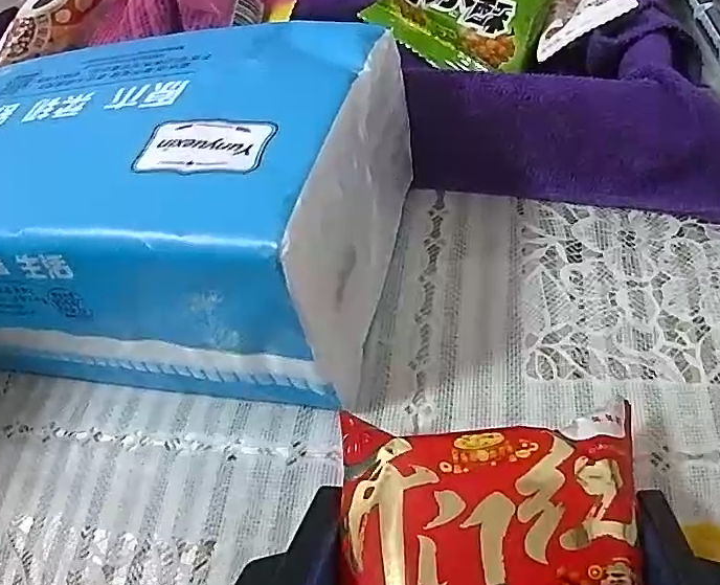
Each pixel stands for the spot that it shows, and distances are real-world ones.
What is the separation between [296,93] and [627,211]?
0.104m

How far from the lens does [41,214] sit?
0.396ft

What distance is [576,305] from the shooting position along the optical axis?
0.155 m

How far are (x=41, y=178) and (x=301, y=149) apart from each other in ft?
0.199

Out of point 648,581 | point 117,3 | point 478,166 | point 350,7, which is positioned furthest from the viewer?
point 350,7

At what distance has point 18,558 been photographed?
129 mm

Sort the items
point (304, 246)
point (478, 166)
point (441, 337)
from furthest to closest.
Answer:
point (478, 166) → point (441, 337) → point (304, 246)

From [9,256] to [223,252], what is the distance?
0.179 ft

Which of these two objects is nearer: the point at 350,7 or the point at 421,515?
the point at 421,515

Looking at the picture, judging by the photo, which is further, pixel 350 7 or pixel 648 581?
pixel 350 7

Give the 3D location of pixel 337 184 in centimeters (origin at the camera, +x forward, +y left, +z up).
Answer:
(12.5, 0.5, 2.1)

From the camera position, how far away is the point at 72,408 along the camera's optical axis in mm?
158

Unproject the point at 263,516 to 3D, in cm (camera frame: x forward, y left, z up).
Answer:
(13.0, 2.2, -4.6)

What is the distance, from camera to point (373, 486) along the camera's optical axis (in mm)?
103

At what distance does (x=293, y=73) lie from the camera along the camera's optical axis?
0.135 metres

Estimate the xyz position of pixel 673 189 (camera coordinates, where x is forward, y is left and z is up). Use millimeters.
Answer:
(168, -89, 31)

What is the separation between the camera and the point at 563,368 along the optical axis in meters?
0.143

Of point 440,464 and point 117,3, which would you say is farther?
point 117,3

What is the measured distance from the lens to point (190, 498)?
0.443ft

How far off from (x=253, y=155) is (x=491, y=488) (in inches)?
2.84

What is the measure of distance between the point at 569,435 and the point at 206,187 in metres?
0.077

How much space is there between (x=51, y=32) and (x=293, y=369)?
0.727ft

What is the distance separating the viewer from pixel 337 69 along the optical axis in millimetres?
137
